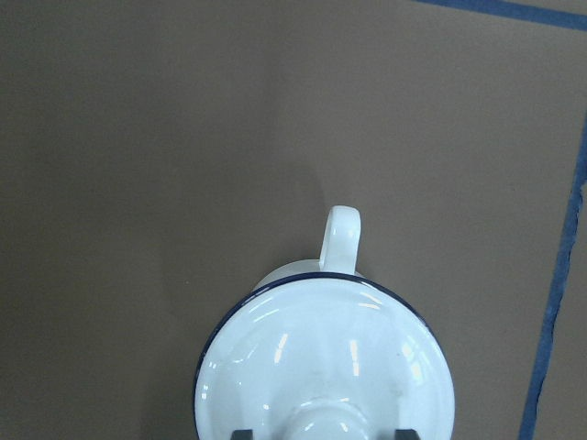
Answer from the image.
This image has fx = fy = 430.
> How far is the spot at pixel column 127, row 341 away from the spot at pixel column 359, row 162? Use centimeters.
19.2 centimeters
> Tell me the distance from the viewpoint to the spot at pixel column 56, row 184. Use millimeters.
277 millimeters
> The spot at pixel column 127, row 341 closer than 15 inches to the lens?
Yes
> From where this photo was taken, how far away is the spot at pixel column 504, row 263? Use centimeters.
27.4 centimeters
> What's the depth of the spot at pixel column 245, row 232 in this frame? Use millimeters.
276 millimeters
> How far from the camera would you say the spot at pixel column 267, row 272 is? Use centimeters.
27.7 centimeters
